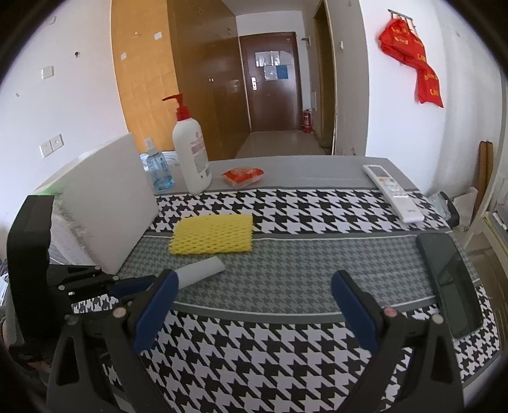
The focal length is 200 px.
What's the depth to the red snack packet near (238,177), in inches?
Roughly 14.2 in
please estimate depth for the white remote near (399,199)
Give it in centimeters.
Roughly 25.5 cm
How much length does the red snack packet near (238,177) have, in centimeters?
Roughly 6.9 cm
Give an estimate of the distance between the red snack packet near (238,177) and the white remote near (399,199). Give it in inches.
Roughly 11.5 in
